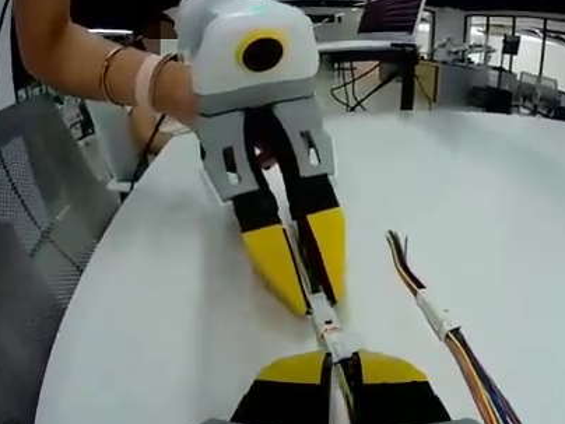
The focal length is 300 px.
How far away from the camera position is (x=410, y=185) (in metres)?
0.284

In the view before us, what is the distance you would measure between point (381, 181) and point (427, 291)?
0.539 feet

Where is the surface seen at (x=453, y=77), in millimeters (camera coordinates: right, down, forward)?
(2456, -2071, 3534)

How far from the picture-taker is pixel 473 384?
0.335ft

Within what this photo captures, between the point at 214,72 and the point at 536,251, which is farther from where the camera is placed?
the point at 536,251

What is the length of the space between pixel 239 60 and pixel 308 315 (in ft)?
0.471

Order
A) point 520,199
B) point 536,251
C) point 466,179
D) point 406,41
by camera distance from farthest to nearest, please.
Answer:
point 406,41, point 466,179, point 520,199, point 536,251

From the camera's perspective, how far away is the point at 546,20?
2.766 metres

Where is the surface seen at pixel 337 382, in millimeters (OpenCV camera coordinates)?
(21, 72, 107)

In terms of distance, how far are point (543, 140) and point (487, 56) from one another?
479.7 cm

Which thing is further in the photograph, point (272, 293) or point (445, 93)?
point (445, 93)

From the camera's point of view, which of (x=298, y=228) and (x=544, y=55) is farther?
(x=544, y=55)

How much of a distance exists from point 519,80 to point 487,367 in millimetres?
5320

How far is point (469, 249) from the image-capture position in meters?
0.188

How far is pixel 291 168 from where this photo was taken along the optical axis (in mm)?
175

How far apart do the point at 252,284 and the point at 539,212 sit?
28.2cm

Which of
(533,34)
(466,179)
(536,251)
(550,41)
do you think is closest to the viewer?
(536,251)

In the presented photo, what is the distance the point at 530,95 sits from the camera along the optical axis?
124.91 inches

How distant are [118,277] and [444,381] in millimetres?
234

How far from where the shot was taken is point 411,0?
1.491 feet

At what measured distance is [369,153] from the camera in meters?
0.371

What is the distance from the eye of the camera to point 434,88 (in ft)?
12.055

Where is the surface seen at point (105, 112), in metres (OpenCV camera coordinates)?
(-0.597, -0.323, 0.808)
